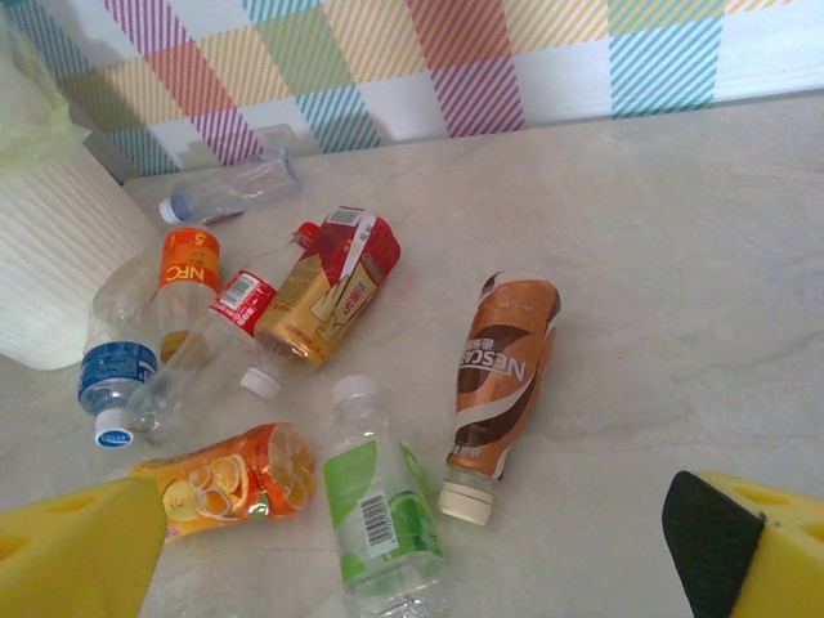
1. Which way would a fan aimed from the orange bottle at (x=224, y=477) at the brown-labelled bottle at (x=500, y=380) push the air, right or left as seen by the camera?
right
2. Trimming a strip off just one side edge, which side, left or right, would you crop to cut out the green-labelled bottle at (x=380, y=515) but keep the blue-labelled bottle at (x=108, y=374)?
right
3. If this photo were rotated 180 degrees, would the red-labelled bottle at (x=214, y=343) end up right of centre?
yes
4. To move the view from the crushed red-and-gold bottle at (x=330, y=290) over to the blue-labelled bottle at (x=108, y=374), should the camera pan left or right?
left
5. When shrinking the frame from the left edge only, which survives the crop longest, the brown-labelled bottle at (x=500, y=380) or the red-labelled bottle at (x=214, y=343)?
the brown-labelled bottle
